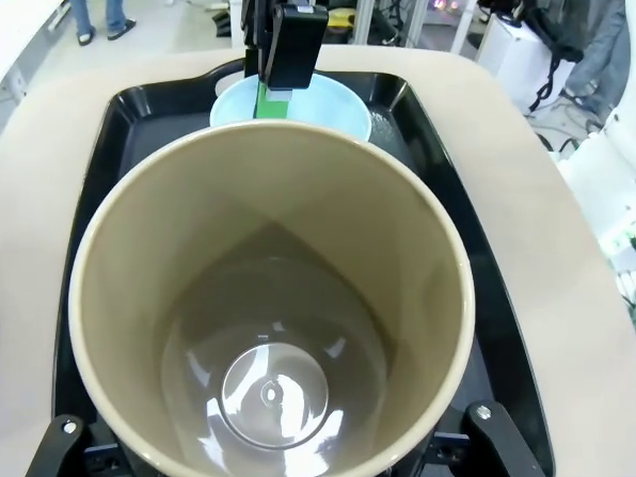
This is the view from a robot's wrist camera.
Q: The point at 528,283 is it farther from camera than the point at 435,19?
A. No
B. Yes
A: A. No
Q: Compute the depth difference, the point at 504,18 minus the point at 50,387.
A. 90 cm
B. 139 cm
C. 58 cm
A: B. 139 cm
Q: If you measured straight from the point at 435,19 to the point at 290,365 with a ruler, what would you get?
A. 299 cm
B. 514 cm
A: A. 299 cm
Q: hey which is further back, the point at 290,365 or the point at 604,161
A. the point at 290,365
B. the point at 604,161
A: B. the point at 604,161
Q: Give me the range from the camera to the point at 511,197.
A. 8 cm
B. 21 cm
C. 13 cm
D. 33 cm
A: D. 33 cm
